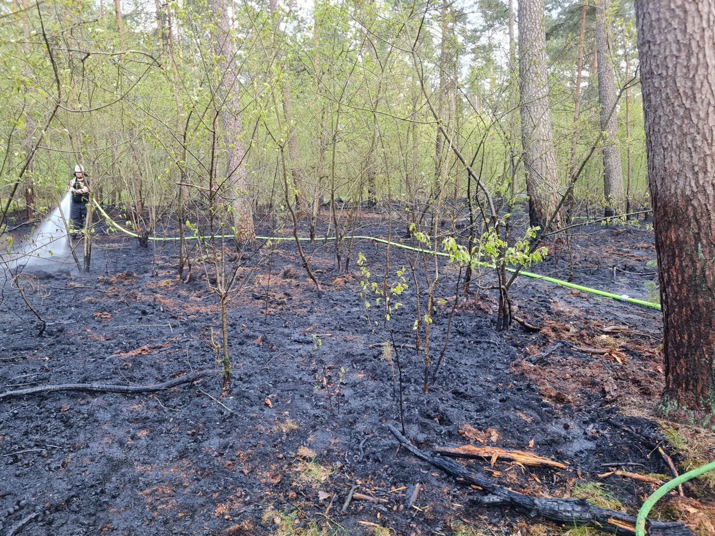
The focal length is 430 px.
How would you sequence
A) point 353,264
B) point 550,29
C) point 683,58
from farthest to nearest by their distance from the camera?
point 550,29, point 353,264, point 683,58

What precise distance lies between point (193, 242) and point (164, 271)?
2663mm

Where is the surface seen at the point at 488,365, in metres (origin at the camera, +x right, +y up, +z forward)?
(1.11, -0.83, 3.62)

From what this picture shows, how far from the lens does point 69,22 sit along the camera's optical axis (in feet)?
9.56

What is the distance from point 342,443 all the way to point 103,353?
245 centimetres

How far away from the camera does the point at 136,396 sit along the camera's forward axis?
3.13 metres

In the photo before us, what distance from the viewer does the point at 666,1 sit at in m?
2.40

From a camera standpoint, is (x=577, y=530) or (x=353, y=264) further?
(x=353, y=264)

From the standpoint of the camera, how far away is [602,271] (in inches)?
265

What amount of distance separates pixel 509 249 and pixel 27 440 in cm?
325

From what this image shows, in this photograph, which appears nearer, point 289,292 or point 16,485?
point 16,485

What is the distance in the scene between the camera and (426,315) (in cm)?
311

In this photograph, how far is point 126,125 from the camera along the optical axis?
670cm

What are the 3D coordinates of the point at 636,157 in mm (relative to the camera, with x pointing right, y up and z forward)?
(9989, 3955, 15258)

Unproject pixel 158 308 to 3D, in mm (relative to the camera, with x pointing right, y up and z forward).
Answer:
(-2327, -478, 4992)

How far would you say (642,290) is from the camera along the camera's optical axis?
572cm

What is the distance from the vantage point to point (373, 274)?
6.43m

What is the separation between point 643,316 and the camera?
184 inches

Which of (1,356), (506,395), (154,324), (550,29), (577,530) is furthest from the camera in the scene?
(550,29)

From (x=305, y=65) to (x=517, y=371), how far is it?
451 cm

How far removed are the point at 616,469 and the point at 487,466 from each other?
70 centimetres

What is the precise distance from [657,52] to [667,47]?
49mm
